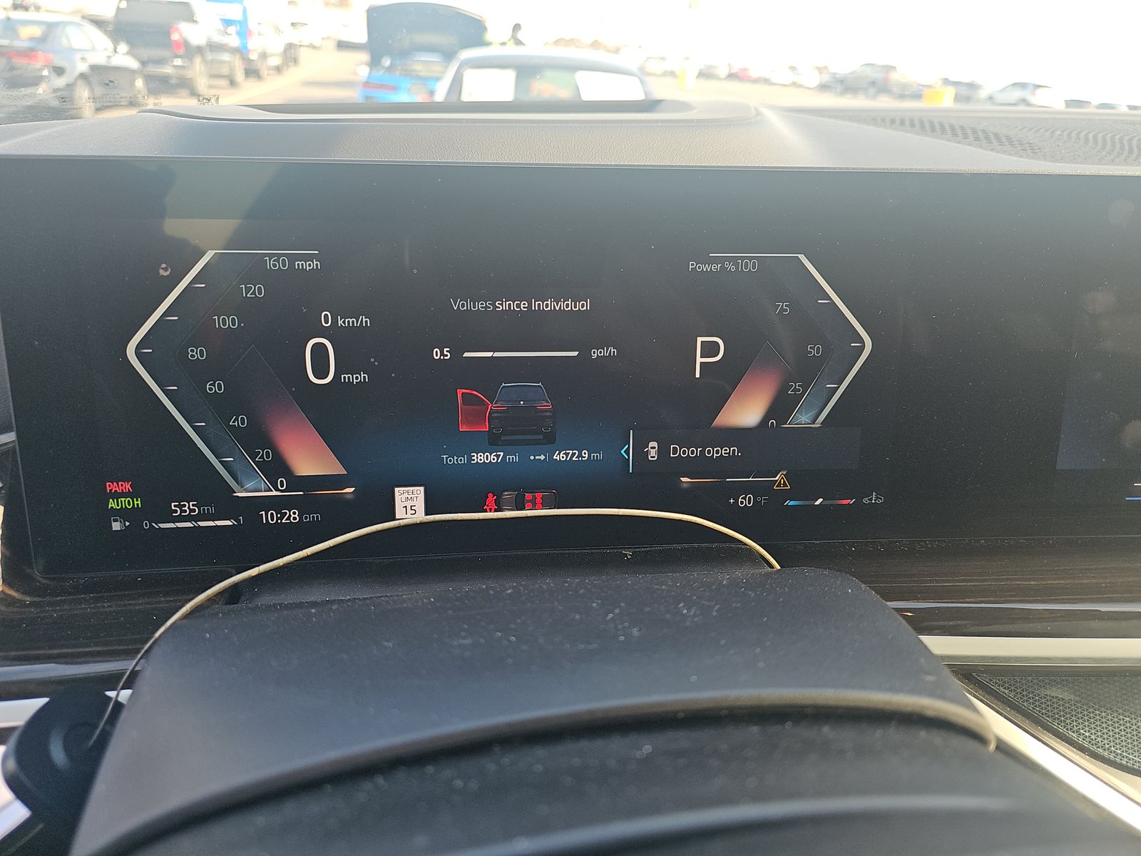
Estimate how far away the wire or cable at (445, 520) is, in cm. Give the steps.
Edges: (109, 698), (776, 559)
Real size ≈ 16.2 cm
Size in the image = √((776 − 109)² + (698 − 559)²) = 681 px
Focal length ≈ 760 px
Distance = focal length × real size / size in the image = 760 × 16.2 / 681 = 18.1 cm
